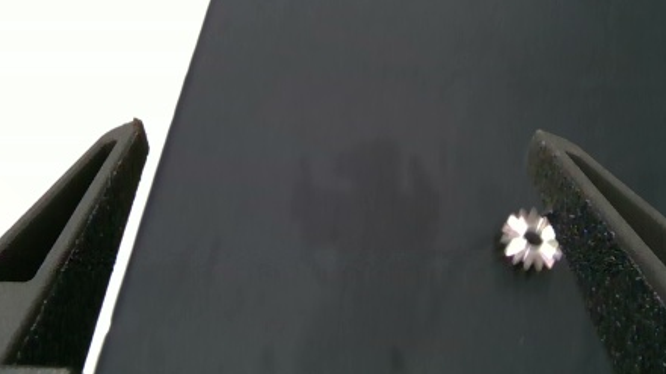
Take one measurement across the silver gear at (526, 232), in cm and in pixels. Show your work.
Actual size ≈ 5.1 cm
Opposite edges: (519, 211), (539, 270)
Apparent size = √((539 - 519)² + (270 - 211)²) = 62 px
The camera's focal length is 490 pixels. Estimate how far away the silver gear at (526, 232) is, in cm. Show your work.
Distance from the camera = focal length · actual size / apparent size = 490 · 5.1 / 62 = 40.3 cm
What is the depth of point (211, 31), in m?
0.579
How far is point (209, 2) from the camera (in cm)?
60.0
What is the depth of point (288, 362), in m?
0.421
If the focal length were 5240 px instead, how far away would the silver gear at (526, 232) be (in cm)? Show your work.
Distance from the camera = focal length · actual size / apparent size = 5240 · 5.1 / 62 = 431.0 cm
